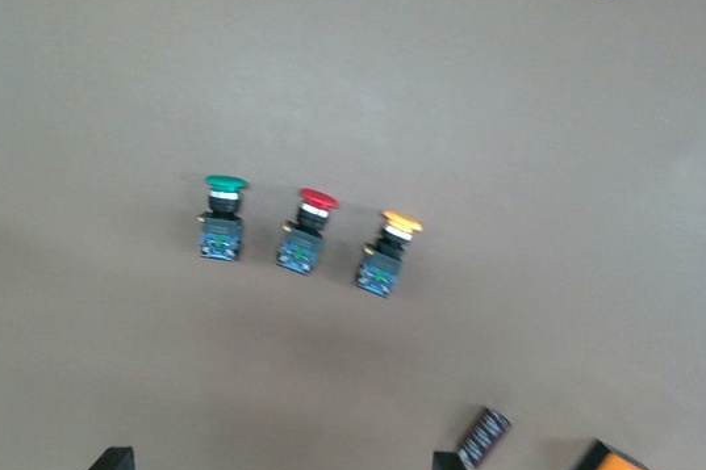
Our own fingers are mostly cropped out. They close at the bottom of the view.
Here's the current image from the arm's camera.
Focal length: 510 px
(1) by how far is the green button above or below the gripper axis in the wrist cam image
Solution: 0.111 m up
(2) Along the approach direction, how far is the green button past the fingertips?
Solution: 0.323 m
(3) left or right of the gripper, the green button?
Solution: left
